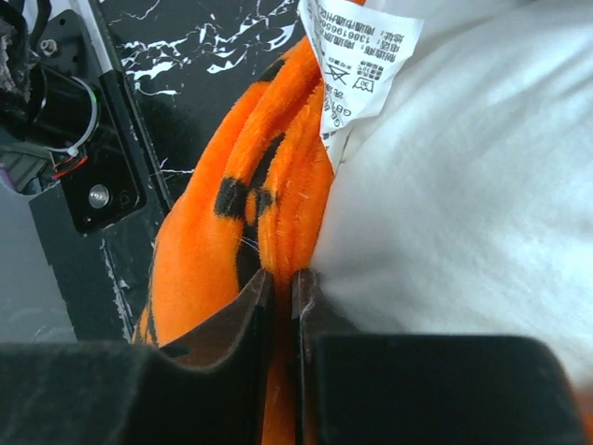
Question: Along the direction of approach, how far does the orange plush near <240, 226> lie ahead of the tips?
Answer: 0.7 in

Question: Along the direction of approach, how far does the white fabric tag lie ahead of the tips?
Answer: 1.8 in

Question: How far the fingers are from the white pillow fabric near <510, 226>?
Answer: 3.2 in

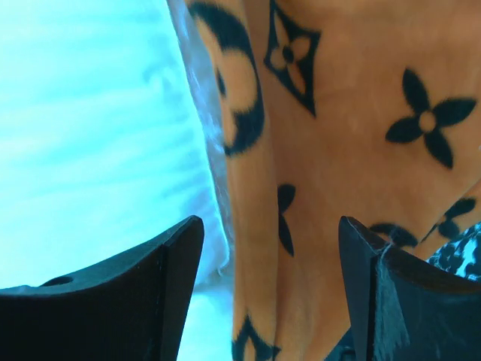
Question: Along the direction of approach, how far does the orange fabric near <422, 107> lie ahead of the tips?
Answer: 2.8 in

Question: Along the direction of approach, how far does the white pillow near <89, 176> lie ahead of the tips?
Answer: 0.7 in

